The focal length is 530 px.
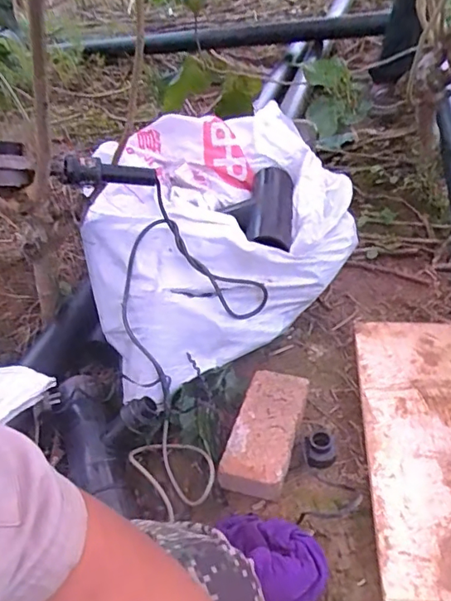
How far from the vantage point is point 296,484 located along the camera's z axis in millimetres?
912

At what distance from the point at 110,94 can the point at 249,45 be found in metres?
0.744

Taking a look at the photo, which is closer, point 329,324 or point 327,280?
point 327,280

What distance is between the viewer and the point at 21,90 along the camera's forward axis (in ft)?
7.097

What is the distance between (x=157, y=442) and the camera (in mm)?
991

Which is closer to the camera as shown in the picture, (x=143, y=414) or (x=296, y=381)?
(x=143, y=414)

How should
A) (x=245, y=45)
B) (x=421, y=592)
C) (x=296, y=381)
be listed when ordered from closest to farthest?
(x=421, y=592) < (x=296, y=381) < (x=245, y=45)

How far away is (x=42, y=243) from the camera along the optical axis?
1.002 metres

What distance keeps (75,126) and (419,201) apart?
144.6 cm

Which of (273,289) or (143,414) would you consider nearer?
(143,414)

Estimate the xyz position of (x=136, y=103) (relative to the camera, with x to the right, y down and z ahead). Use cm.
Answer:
(-40.1, -88.6, 235.2)

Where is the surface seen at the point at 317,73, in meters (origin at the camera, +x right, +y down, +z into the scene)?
(0.249, -0.612, 1.401)

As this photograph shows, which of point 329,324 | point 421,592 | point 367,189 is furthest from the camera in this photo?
point 367,189

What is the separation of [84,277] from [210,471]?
25.27 inches

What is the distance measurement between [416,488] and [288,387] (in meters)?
0.279

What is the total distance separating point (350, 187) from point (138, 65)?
5.536ft

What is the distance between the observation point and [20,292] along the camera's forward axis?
1346mm

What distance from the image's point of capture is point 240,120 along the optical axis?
48.43 inches

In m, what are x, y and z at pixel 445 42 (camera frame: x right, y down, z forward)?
(0.562, -0.660, 1.328)

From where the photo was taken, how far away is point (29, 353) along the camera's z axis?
3.593 feet

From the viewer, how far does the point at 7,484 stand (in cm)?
28.1

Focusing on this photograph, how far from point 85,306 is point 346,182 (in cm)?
62.9

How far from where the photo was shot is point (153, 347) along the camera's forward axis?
0.974 m
